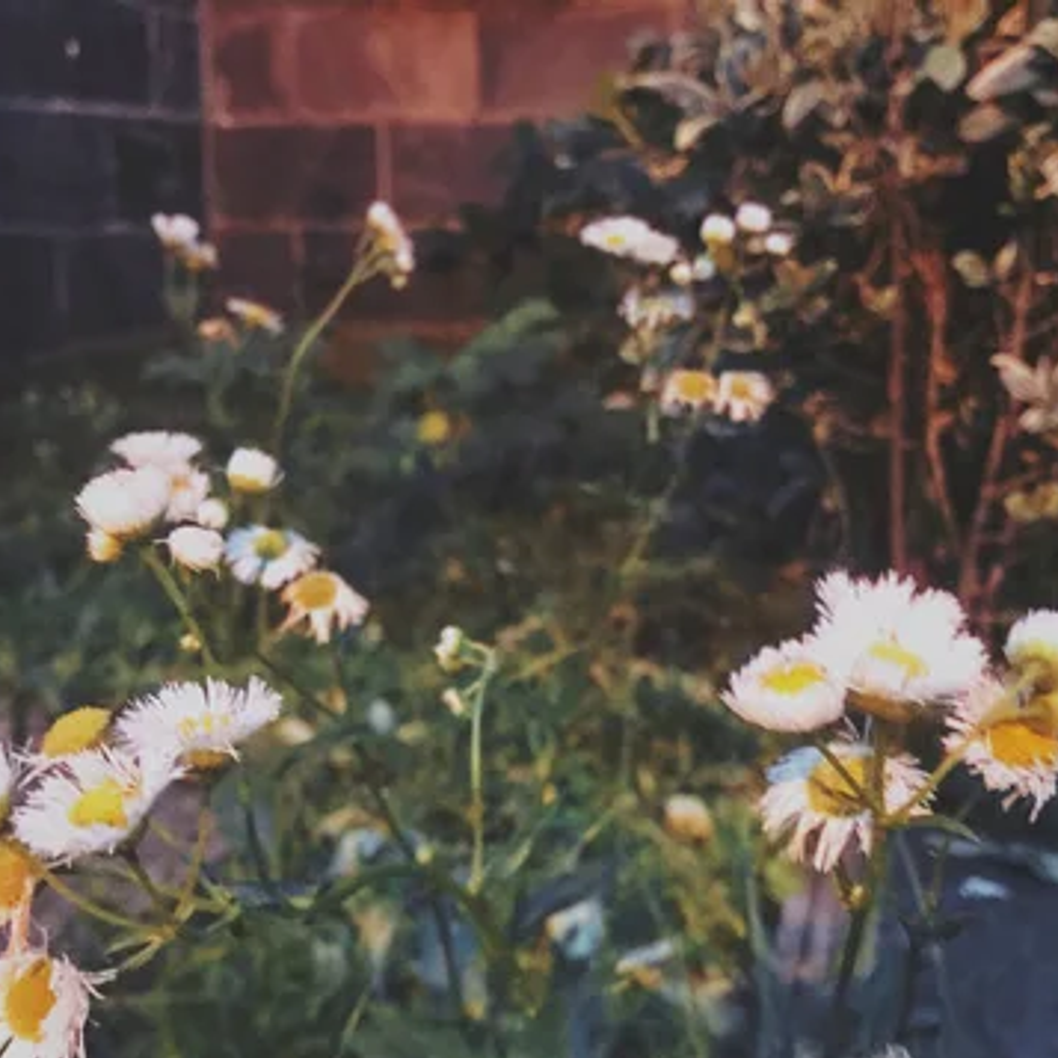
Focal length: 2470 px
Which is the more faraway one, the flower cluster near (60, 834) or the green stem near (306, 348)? The green stem.
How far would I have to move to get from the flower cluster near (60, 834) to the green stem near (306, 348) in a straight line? 20.0 cm.
